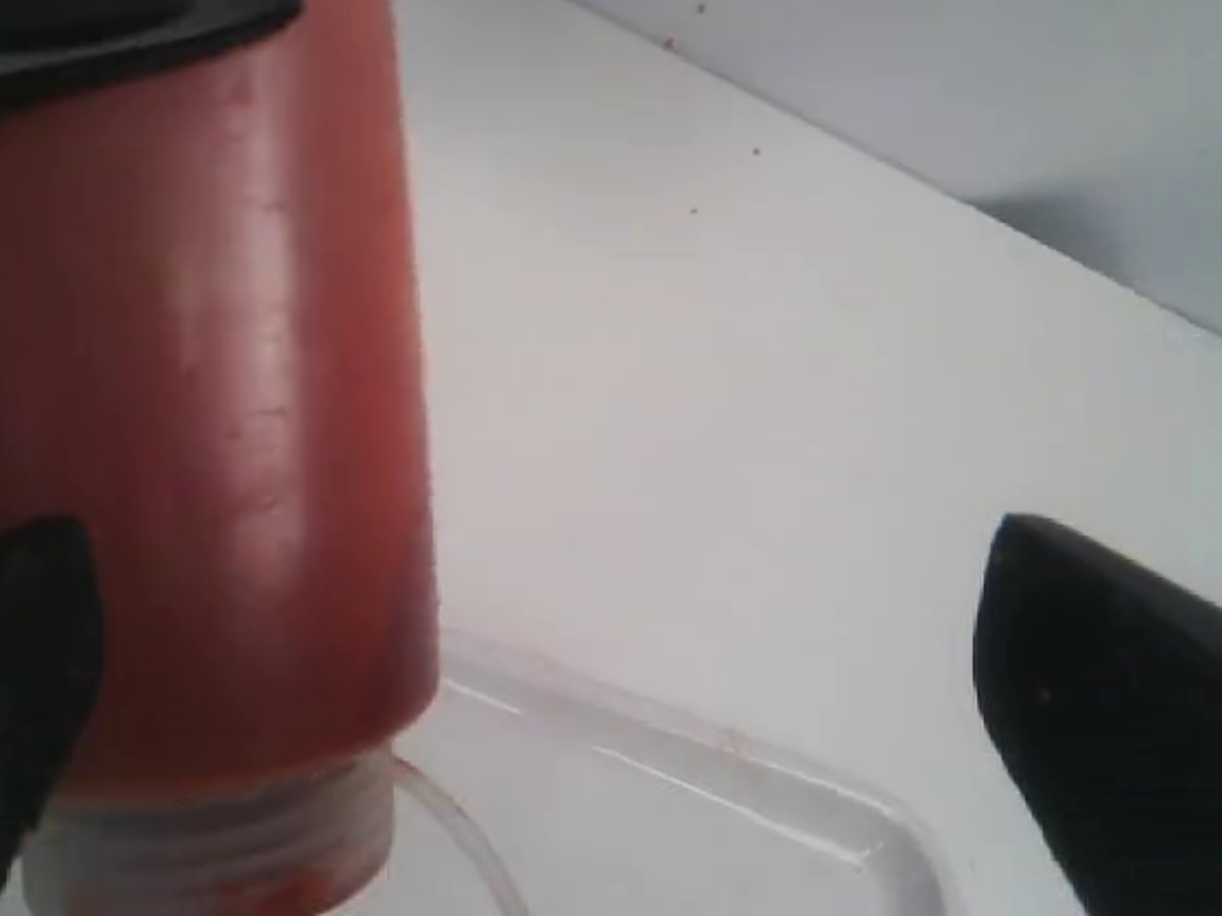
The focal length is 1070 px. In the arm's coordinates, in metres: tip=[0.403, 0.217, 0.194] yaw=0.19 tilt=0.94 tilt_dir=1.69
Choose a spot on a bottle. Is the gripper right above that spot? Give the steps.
Bottle: at (169, 280)
Where the gripper would land: (422, 889)
Offset right in the picture ≈ -0.043 m
Offset up in the picture ≈ 0.031 m
Picture right, in the arm's axes = (cos(yaw), sin(yaw)) = (cos(0.19), sin(0.19)) = (0.982, 0.189)
Picture up, in the arm's axes = (-sin(yaw), cos(yaw)) = (-0.189, 0.982)
Move = offset right × picture right + offset up × picture up = -0.043 × (0.982, 0.189) + 0.031 × (-0.189, 0.982) = (-0.048, 0.022) m
Target = tip + move = (0.403, 0.217) + (-0.048, 0.022) = (0.355, 0.239) m
Distance to move = √((-0.048)² + 0.022²) = 0.053 m
Lined up (within 0.02 m)? 0.053 ≥ 0.02, so no
